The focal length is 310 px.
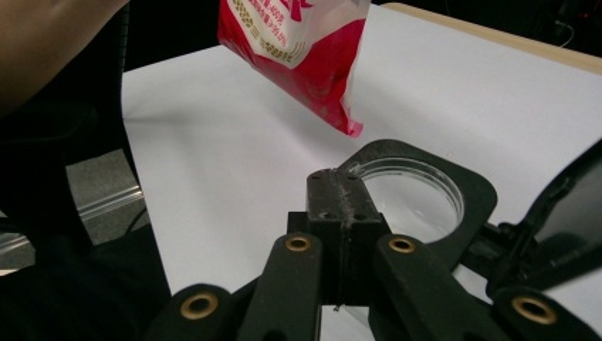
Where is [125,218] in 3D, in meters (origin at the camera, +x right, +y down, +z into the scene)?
(-0.657, 0.180, 1.154)

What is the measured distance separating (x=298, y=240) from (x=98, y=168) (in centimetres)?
160.7

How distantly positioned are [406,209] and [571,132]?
0.631 ft

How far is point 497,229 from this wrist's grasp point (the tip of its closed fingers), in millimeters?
78

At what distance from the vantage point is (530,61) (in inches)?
15.45

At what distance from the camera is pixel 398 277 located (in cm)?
6.2

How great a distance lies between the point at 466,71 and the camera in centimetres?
39.1

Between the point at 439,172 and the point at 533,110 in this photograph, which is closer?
the point at 439,172

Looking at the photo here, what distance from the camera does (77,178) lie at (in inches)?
53.53

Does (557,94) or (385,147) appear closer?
(385,147)

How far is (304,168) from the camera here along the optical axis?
285mm

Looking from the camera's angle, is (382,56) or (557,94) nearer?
(557,94)

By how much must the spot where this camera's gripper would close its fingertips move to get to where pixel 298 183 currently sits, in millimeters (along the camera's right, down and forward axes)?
(-10, 6, 160)

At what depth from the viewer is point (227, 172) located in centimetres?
29.3

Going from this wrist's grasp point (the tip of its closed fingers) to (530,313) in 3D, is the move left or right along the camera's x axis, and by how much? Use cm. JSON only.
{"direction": "right", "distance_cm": 3.2}

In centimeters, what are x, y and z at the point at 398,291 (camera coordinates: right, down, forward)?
(1.9, 2.4, 6.0)

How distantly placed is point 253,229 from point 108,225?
1127 mm

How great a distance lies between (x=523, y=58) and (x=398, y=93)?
0.597ft

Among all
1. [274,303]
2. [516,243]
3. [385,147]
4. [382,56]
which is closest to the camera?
[274,303]

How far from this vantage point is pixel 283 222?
244mm

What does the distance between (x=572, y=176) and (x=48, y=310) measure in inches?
14.81

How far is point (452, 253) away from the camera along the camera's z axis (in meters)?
0.121

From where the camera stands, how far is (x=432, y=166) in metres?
0.162

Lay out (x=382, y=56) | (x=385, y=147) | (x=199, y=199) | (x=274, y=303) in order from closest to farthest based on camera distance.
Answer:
(x=274, y=303) → (x=385, y=147) → (x=199, y=199) → (x=382, y=56)

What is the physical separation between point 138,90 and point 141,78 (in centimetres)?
3.9

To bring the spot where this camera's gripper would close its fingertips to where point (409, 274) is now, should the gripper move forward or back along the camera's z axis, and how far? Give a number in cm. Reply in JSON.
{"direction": "back", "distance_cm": 5.1}

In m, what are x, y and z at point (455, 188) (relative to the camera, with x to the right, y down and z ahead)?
(0.075, 0.009, 0.149)
